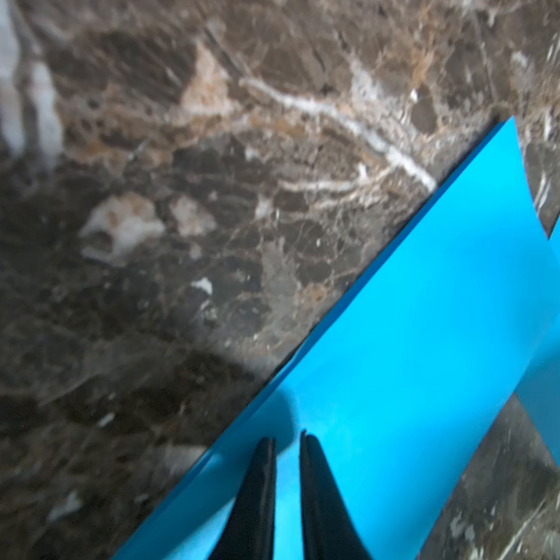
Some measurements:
What's the horizontal offset of the strip located at (424,339) from the tool tip in this view?
Answer:
5.9 centimetres to the right
In the wrist image, what vertical offset does the strip located at (424,339) have from the end effector's pointing axis?
Answer:
0.6 centimetres up
What distance is the strip located at (424,339) from the camera at?
Answer:
13.0 centimetres
